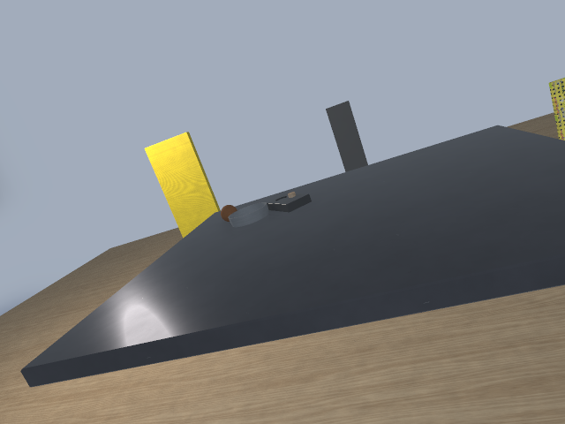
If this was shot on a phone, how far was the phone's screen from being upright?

13°

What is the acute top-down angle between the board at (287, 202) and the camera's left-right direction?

62°

